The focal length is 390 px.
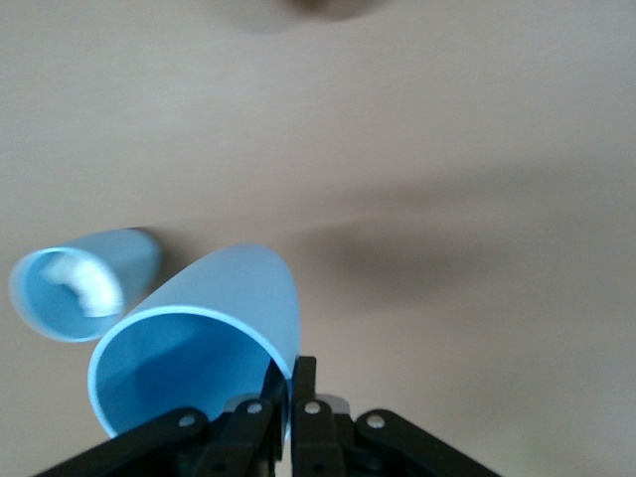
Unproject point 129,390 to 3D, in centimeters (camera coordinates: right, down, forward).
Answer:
(-7.7, 6.0, 15.3)

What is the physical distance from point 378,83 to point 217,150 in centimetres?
16.0

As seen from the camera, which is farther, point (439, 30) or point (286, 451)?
point (286, 451)

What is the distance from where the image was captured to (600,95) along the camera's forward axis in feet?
1.13

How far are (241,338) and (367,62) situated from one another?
0.847 ft

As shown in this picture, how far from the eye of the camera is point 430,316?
16.03 inches

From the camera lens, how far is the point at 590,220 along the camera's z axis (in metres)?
0.38

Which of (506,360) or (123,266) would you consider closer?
(123,266)

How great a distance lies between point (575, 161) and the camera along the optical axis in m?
0.36

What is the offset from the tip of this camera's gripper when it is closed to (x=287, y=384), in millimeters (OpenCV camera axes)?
(-1, -7, -22)

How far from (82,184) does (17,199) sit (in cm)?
7.0

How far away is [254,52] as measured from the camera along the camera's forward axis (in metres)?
0.34

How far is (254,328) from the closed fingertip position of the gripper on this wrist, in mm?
48

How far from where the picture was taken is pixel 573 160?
360mm

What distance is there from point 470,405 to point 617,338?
174mm

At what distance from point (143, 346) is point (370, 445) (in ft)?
0.36

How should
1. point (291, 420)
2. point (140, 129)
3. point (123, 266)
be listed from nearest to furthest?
point (291, 420), point (123, 266), point (140, 129)

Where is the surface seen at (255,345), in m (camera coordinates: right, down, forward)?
(-0.038, 0.062, 0.225)

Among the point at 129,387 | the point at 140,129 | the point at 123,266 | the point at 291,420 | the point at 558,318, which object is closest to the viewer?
the point at 291,420

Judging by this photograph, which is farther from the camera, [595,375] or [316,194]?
[595,375]

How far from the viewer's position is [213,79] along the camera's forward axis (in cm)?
34.4

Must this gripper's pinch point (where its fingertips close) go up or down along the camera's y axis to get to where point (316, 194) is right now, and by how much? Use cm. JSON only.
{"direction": "up", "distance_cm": 10.4}

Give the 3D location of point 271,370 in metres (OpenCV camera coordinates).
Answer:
(-0.018, 0.049, 0.145)

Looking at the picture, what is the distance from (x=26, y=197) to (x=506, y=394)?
1.802 feet

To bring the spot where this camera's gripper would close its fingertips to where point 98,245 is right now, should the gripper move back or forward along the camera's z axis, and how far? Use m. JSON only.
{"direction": "forward", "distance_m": 0.150}

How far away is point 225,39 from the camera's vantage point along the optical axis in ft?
1.10

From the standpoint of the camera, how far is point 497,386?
431mm
